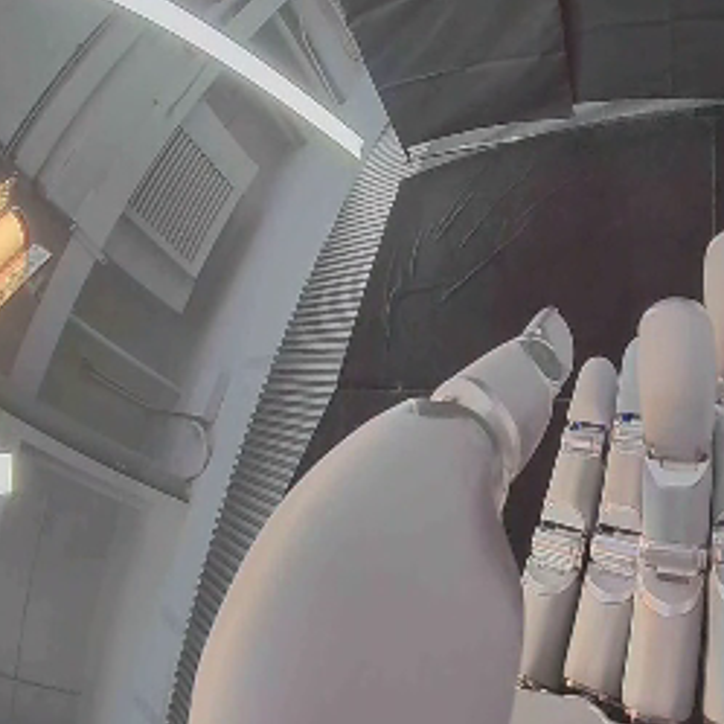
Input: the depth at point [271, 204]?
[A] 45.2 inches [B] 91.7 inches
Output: [B] 91.7 inches
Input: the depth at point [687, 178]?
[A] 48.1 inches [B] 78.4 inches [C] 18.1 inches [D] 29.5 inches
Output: [D] 29.5 inches
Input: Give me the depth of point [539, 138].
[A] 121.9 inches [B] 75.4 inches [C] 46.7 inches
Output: [C] 46.7 inches
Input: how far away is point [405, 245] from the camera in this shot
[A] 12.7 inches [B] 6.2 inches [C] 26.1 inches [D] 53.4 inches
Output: [D] 53.4 inches
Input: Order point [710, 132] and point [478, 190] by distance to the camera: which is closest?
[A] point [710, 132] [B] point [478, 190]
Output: [A] point [710, 132]
